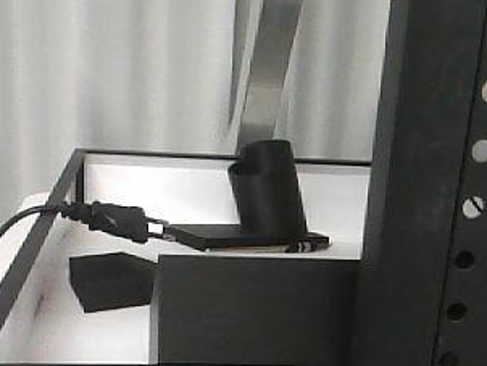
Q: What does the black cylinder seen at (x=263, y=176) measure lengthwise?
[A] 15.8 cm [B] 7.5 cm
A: B
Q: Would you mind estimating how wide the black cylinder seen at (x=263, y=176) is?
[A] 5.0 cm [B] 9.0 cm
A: A
